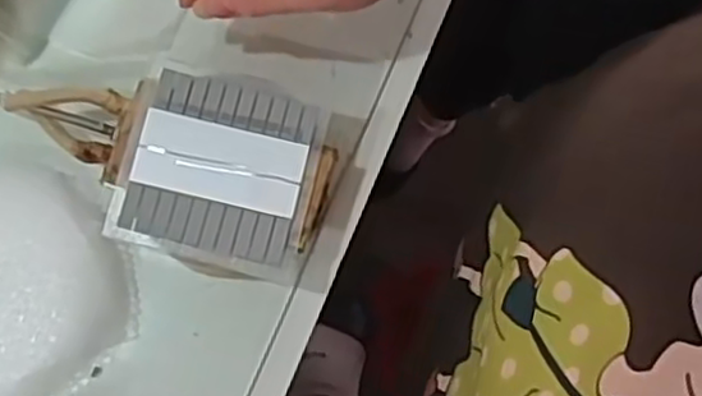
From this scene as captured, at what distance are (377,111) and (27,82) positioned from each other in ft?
0.606

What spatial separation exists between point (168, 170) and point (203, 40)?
0.090 metres

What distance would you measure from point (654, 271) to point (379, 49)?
0.700 feet

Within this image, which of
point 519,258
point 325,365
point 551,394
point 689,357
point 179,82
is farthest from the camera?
point 325,365

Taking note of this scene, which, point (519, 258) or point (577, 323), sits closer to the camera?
point (577, 323)

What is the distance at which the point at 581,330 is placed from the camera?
1.010ft

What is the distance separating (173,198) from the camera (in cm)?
39.0

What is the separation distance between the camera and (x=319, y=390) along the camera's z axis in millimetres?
725

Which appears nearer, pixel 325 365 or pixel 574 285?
pixel 574 285

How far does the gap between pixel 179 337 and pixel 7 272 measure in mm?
89

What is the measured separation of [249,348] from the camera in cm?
42.1

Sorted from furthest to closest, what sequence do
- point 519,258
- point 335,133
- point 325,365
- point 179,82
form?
point 325,365, point 335,133, point 179,82, point 519,258

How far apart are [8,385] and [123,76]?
165mm

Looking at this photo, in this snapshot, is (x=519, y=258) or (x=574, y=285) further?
(x=519, y=258)

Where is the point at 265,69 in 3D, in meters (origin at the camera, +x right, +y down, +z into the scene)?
(-0.046, -0.069, 0.450)

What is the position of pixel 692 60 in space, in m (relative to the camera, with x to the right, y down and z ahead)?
(0.125, -0.050, 0.307)

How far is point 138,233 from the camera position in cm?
38.8

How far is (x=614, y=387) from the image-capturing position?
28.4 cm

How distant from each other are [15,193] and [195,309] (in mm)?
104

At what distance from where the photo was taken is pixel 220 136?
0.395 m

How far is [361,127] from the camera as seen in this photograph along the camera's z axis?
1.456ft

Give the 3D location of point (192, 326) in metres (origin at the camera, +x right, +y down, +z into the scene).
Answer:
(-0.078, 0.063, 0.419)

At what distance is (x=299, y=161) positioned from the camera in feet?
1.292
